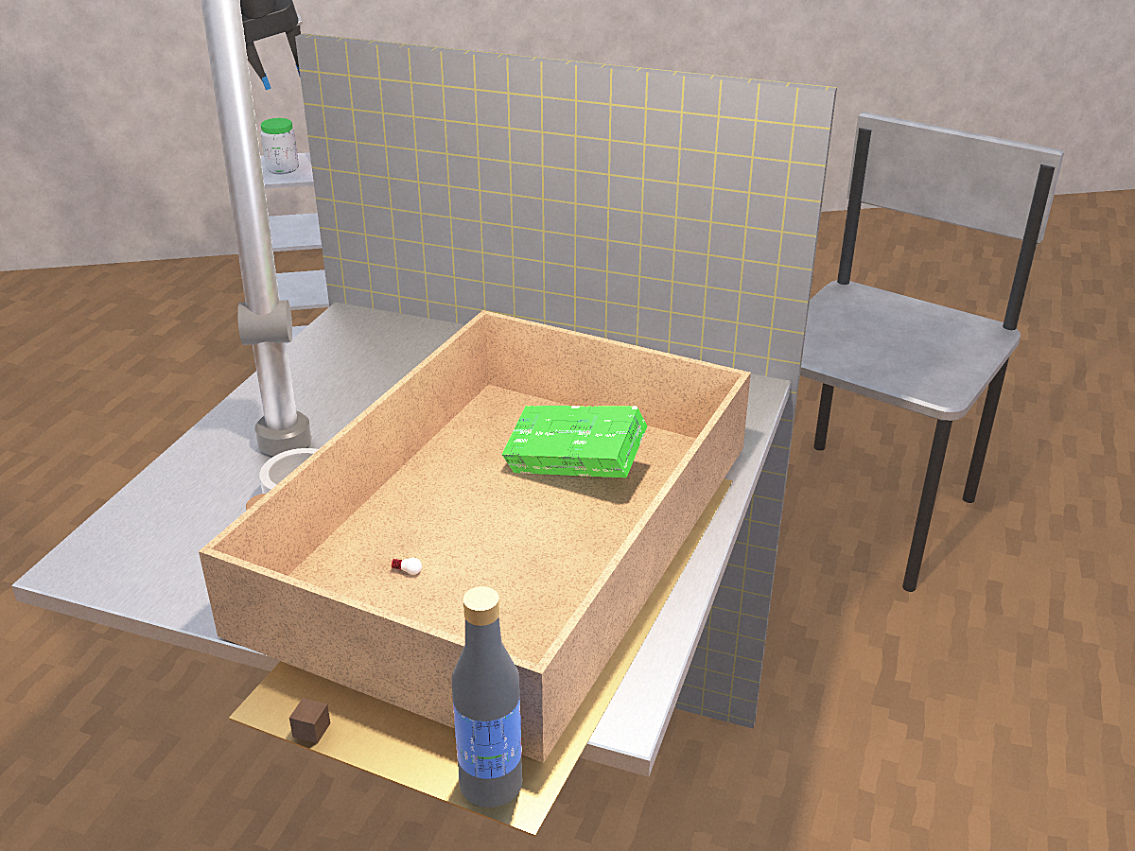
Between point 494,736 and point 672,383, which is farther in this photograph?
point 672,383

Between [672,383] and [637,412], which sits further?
[672,383]

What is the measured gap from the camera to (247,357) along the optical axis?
327.6cm

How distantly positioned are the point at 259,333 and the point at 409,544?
1.092 ft

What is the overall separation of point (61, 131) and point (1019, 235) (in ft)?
9.180

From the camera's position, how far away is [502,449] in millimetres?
1560

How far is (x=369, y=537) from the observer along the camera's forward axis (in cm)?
140.2

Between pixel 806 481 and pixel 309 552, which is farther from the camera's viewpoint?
pixel 806 481

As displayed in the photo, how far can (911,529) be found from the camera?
2624 mm

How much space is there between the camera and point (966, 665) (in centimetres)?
226.5

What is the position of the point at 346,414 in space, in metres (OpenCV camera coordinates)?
(-0.315, -0.016, 1.644)

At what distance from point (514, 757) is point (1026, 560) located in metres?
1.818

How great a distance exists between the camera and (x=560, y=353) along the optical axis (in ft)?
5.293

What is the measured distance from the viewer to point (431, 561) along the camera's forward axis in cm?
136.5

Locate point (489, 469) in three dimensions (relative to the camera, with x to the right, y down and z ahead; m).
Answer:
(-0.103, 0.058, 1.521)

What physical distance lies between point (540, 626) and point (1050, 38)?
11.575ft

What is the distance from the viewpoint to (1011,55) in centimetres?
396.4
